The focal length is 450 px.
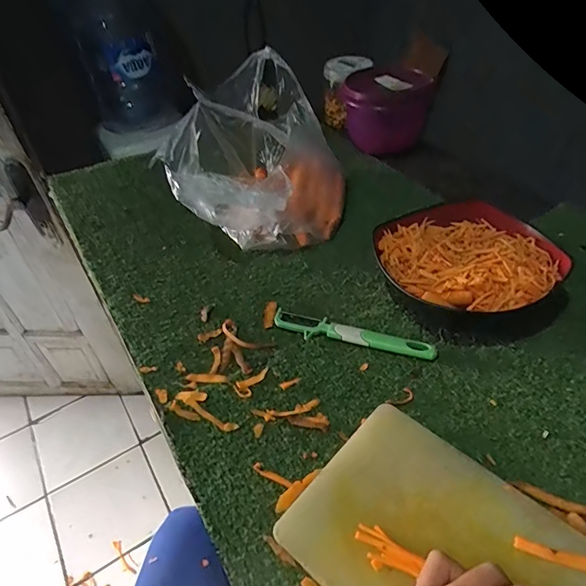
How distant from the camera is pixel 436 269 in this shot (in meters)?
0.47

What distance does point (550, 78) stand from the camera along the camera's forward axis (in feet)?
5.38

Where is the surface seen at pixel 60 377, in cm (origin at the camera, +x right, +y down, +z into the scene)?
(-87.7, 31.7, 168.7)

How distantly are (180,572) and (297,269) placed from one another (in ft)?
1.43

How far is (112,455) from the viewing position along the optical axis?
153.4cm

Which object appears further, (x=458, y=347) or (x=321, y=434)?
(x=458, y=347)

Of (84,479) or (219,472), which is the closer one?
(219,472)

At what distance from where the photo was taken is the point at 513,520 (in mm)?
327

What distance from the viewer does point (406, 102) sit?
0.73m

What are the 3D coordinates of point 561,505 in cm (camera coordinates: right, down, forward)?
(20.2, 16.0, 33.8)

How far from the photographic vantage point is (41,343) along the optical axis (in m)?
1.53

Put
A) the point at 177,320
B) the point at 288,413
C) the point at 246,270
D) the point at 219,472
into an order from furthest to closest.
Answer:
the point at 246,270 > the point at 177,320 > the point at 288,413 > the point at 219,472

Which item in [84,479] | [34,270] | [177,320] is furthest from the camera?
[84,479]

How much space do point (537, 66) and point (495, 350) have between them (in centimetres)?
160.5

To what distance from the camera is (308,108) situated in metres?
0.70

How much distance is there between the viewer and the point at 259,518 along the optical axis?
13.64 inches

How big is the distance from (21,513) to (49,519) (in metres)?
0.10

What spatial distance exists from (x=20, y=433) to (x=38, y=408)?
0.551ft

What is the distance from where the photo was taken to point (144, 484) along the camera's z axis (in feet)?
4.66

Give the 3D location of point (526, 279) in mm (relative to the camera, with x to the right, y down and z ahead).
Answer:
(233, -14, 446)

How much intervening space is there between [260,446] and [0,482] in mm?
1582

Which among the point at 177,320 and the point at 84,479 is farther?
the point at 84,479

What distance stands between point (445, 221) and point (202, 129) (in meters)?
0.34
